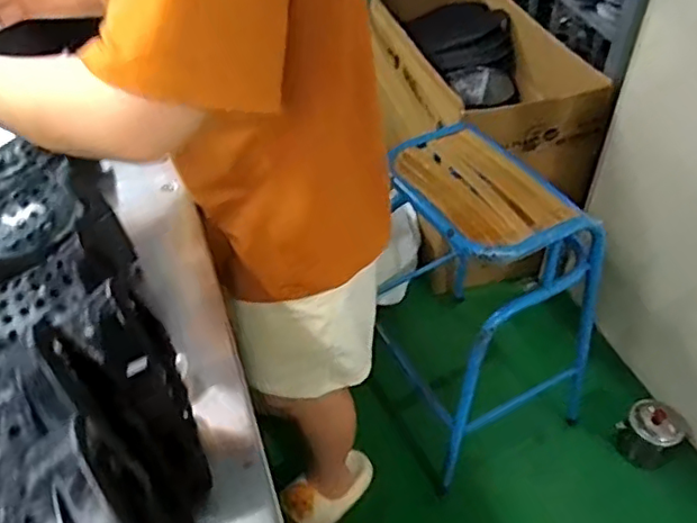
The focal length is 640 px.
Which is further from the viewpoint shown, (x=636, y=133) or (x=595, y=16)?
(x=595, y=16)

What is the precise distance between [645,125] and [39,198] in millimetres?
1084

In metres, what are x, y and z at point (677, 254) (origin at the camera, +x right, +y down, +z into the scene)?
(0.634, -0.013, 1.242)

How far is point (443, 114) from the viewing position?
4.468 ft

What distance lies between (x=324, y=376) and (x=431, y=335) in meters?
0.719

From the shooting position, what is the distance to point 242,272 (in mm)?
755

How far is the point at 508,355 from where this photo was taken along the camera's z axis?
1.488 metres

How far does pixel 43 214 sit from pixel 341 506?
34.31 inches

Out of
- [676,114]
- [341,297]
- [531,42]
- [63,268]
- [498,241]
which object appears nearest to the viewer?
[63,268]

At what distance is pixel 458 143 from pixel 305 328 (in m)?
0.486

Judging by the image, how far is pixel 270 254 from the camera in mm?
731

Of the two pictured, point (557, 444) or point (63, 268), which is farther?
point (557, 444)

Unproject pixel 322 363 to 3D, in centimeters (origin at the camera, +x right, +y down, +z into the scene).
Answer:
(-3.5, 13.6, 85.6)

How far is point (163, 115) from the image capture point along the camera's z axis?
1.480 feet

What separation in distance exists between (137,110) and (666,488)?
1.236 meters

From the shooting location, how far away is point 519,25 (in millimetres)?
1655

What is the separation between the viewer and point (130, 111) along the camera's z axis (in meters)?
0.447

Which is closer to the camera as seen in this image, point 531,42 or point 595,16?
point 595,16

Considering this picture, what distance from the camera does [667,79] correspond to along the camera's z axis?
1.127m

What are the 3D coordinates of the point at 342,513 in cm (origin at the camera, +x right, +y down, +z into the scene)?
(-1.2, 48.2, 123.5)

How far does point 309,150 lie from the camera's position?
0.670 metres

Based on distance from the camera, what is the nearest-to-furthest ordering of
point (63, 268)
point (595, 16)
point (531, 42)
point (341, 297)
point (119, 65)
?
point (119, 65) → point (63, 268) → point (341, 297) → point (595, 16) → point (531, 42)

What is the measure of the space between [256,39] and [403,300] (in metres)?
1.117
